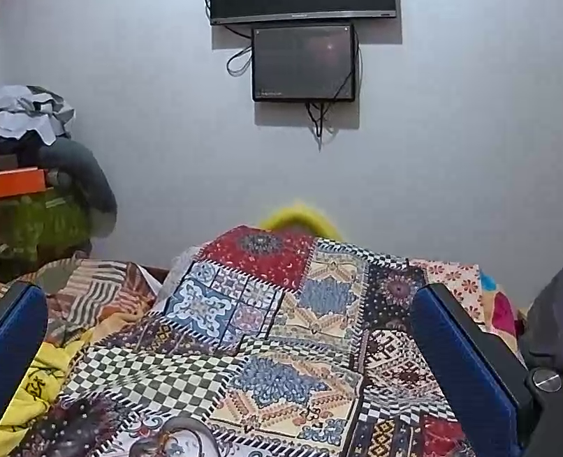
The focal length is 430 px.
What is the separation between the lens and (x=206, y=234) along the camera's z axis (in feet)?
6.210

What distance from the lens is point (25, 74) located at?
188.2cm

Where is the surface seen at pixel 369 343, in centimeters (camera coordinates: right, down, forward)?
(17.4, 22.8, 81.9)

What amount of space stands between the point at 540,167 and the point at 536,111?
0.217 meters

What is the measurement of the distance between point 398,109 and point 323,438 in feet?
4.416

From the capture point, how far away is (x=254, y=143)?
5.658 ft

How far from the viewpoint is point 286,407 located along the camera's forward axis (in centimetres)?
51.8

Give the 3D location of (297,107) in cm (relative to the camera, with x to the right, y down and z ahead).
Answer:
(6.6, -46.9, 164.3)

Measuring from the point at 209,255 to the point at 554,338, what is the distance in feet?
4.238

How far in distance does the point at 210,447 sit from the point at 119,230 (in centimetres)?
172.0

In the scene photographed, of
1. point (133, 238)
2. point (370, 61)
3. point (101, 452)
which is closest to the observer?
point (101, 452)

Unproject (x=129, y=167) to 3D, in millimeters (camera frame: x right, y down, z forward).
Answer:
(-696, -272, 1885)

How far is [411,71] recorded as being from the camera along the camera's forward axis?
150.3cm

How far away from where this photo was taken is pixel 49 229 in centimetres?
167.0

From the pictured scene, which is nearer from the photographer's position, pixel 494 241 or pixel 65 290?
pixel 65 290

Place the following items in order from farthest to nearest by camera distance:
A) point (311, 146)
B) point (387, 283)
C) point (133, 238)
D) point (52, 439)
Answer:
point (133, 238) > point (311, 146) > point (387, 283) > point (52, 439)

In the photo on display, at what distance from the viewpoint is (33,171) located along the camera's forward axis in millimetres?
1535

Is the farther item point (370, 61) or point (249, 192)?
point (249, 192)

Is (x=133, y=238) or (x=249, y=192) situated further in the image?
(x=133, y=238)

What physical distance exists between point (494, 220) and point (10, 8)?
8.634 feet

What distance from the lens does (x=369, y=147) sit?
162.2cm

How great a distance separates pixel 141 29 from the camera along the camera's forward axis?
5.541 feet

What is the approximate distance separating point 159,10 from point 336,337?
1548mm
